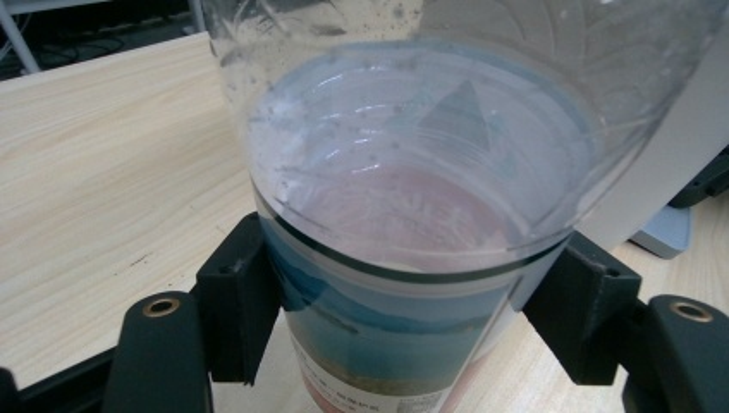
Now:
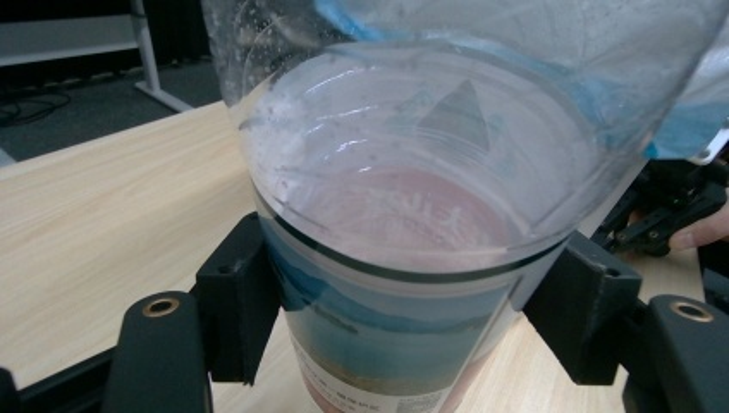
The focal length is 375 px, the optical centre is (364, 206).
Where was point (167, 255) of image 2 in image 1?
[197, 164]
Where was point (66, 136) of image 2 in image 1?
hidden
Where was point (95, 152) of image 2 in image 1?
[128, 62]
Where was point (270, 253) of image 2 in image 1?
on the gripper
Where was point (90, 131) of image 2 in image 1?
hidden
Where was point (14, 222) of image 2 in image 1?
[44, 125]
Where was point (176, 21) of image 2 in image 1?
out of view
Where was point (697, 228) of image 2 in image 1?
out of view
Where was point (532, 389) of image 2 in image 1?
hidden
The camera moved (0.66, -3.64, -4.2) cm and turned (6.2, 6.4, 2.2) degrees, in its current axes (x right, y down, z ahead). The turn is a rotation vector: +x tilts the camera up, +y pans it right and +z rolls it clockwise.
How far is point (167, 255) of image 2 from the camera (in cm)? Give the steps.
In image 1: (197, 164)
Lens distortion: small
With the camera's turn undone = (197, 164) rotated by (-6.2, -6.4, -2.2) degrees = (144, 211)
Disparity in y = 211 - 255 = -44 px
Pixels from centre = 211 - 206 = 5 px
Depth = (focal length × move down - pixels from centre × move ahead) / disparity = (375 × (-3.64) - 5 × (-4.2)) / (-44) = (-1365 - (-21)) / (-44) = -1344 / (-44) = 30.5 cm
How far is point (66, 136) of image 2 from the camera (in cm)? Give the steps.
In image 1: hidden, so can't triangulate
Depth by eye ≈ 155.0 cm
